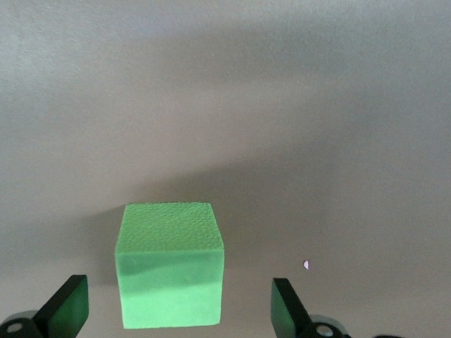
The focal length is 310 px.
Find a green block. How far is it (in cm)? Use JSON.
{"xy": [169, 249], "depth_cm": 17.4}
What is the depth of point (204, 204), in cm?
22.6
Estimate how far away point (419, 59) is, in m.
0.21
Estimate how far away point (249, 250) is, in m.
0.25
